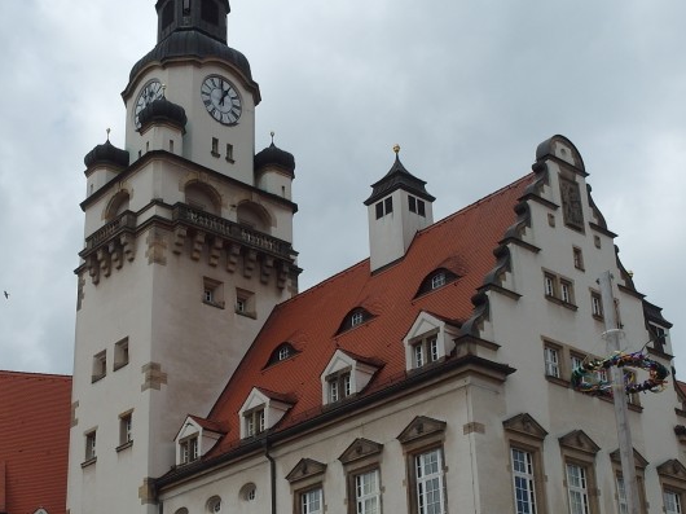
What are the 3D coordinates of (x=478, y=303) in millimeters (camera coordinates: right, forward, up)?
(3761, 35361, -1317)

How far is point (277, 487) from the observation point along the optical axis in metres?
38.5

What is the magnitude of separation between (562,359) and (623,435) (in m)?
15.0

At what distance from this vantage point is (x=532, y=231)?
38555 mm

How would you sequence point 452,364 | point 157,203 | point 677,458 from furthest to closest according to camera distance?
point 157,203 → point 677,458 → point 452,364

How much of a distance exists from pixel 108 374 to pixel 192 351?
144 inches

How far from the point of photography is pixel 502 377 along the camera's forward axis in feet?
113

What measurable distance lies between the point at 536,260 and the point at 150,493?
51.3ft

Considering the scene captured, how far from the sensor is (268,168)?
53410mm

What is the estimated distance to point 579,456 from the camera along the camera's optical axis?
118 ft

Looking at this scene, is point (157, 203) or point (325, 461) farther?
point (157, 203)

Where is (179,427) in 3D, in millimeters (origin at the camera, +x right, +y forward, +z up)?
(-5910, 44799, -6153)

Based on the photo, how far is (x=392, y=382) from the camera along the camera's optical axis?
35742mm

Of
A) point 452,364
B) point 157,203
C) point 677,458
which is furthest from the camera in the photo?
point 157,203

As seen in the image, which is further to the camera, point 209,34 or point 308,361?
point 209,34

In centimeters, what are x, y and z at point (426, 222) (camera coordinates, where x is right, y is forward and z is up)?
(297, 4561, 122)

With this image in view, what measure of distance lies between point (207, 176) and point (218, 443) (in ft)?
40.8

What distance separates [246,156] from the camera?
53439 mm

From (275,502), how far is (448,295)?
830 cm

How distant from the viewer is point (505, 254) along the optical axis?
37146 millimetres

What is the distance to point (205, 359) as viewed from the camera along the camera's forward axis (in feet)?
154

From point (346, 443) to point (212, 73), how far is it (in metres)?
22.1

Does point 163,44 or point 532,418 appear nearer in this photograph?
point 532,418
